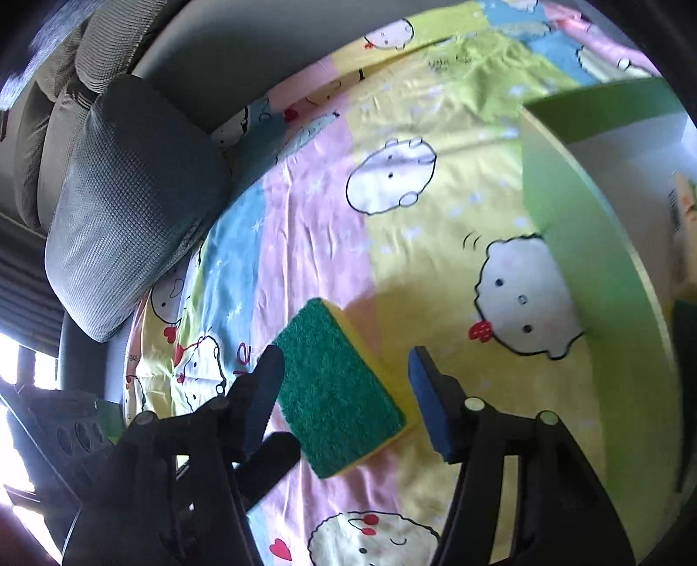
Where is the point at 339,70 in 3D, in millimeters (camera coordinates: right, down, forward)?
(-14, -307, 293)

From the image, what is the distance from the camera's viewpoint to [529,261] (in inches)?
4.68

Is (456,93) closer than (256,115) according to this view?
Yes

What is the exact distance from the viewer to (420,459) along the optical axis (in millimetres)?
117

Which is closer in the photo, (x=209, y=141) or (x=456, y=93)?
(x=456, y=93)

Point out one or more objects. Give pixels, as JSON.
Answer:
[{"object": "green box", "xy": [580, 244]}]

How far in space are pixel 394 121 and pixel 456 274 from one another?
167mm

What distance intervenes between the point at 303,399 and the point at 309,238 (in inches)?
5.29

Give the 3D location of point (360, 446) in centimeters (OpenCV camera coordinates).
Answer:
(0.6, 7.6, 10.9)

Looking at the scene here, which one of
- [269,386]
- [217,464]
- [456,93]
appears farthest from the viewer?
[456,93]

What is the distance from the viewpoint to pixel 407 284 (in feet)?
0.516

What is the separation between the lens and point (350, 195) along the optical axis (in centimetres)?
21.2

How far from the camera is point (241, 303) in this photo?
0.247 meters

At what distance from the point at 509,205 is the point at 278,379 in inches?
6.11

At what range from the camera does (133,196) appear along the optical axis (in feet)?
0.851

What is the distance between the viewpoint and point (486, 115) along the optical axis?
161mm

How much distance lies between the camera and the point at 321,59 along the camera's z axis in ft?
0.959

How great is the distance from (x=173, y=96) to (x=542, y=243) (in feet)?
1.833
